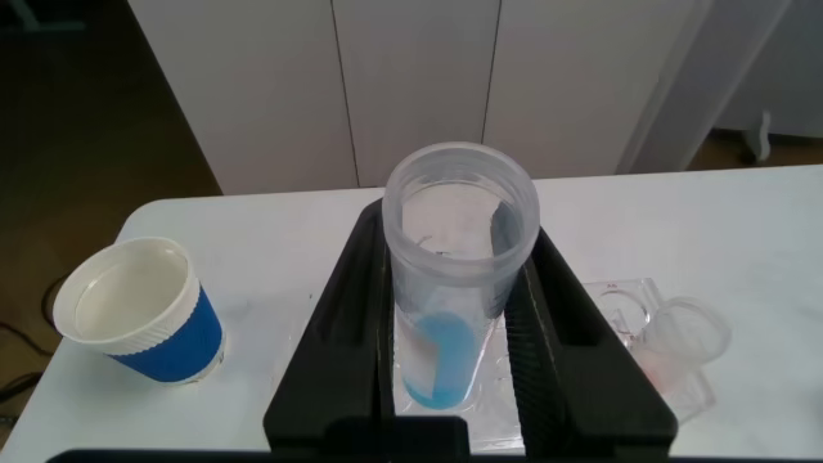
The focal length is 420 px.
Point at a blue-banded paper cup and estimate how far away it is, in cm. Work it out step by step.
Pixel: (133, 306)
Endpoints: (77, 269), (224, 339)
Apparent size = √((224 - 77)² + (339 - 269)²) = 163 px
Real size ≈ 10.4 cm
Depth = focal length · real size / apparent size = 420 · 10.4 / 163 = 26.8 cm
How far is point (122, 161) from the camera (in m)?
1.723
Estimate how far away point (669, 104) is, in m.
1.101
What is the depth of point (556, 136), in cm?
108.8
